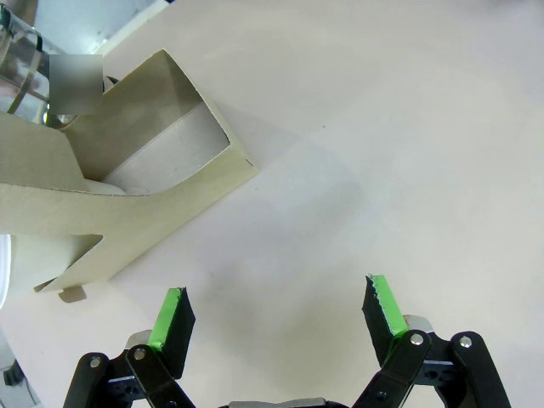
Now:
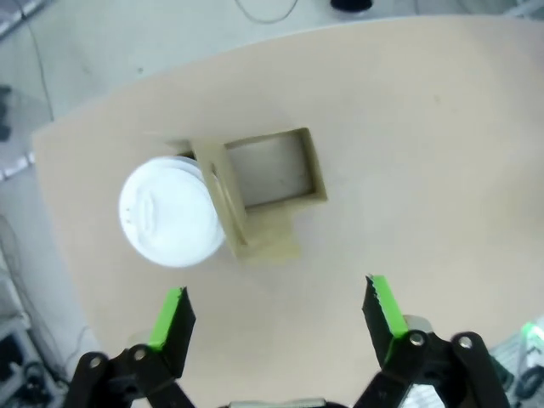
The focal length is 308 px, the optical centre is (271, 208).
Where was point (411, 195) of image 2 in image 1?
[416, 121]
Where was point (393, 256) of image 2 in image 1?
[432, 229]
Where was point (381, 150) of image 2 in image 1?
[336, 77]
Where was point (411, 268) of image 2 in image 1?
[471, 238]
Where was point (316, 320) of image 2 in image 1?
[340, 381]
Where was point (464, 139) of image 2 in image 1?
[451, 23]
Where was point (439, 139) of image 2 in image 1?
[416, 33]
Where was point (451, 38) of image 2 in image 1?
out of view
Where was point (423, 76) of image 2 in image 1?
out of view
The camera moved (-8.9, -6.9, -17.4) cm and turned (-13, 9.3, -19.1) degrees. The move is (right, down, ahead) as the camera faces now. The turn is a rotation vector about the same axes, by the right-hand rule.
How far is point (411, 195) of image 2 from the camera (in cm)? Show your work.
Match in image 1: (416, 121)
Lens distortion: too large to triangulate
Estimated depth ≈ 40.8 cm
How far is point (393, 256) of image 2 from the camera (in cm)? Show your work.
Match in image 1: (432, 229)
Lens distortion: too large to triangulate
Estimated depth ≈ 41.8 cm
